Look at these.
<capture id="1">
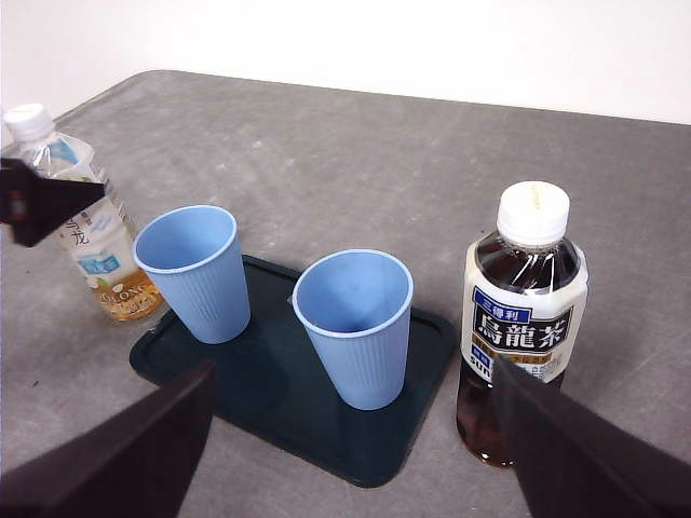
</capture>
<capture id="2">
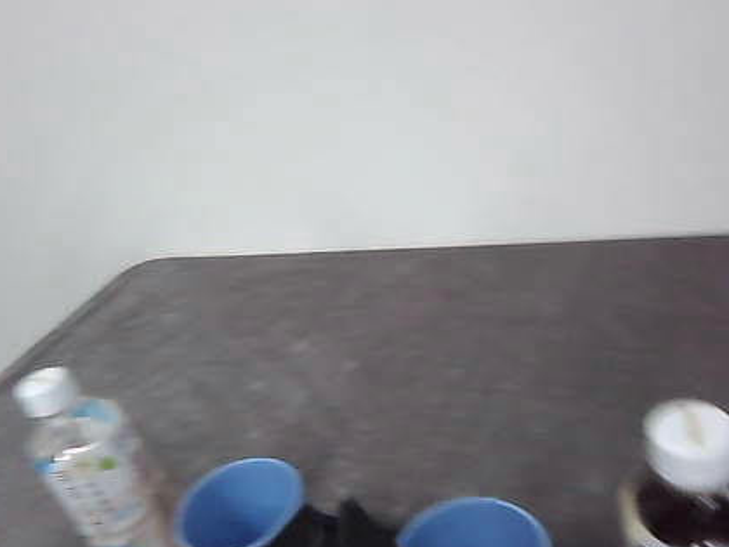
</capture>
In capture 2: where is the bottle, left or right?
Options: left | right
left
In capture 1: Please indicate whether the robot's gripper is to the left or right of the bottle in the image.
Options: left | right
left
